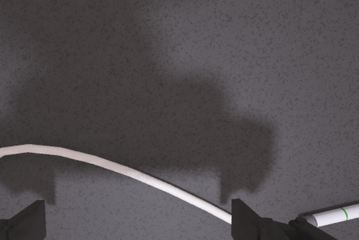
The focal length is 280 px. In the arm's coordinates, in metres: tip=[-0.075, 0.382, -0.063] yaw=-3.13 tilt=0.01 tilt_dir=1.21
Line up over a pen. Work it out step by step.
Pen: pixel (343, 213)
Spot straight below the gripper: (140, 200)
Offset right in the image ≈ 0.132 m
Offset up in the image ≈ -0.008 m
Image right, in the arm's axes = (cos(yaw), sin(yaw)) = (cos(-3.13), sin(-3.13)) = (-1.000, -0.012)
Image up, in the arm's axes = (-sin(yaw), cos(yaw)) = (0.012, -1.000)
Move = offset right × image right + offset up × image up = 0.132 × (-1.000, -0.012) + (-0.008) × (0.012, -1.000) = (-0.132, 0.006) m
Goal = tip + move = (-0.075, 0.382) + (-0.132, 0.006) = (-0.207, 0.388) m
Length of the move = √((-0.132)² + 0.006²) = 0.132 m
Already lined up (within 0.02 m)? 0.132 ≥ 0.02, so no
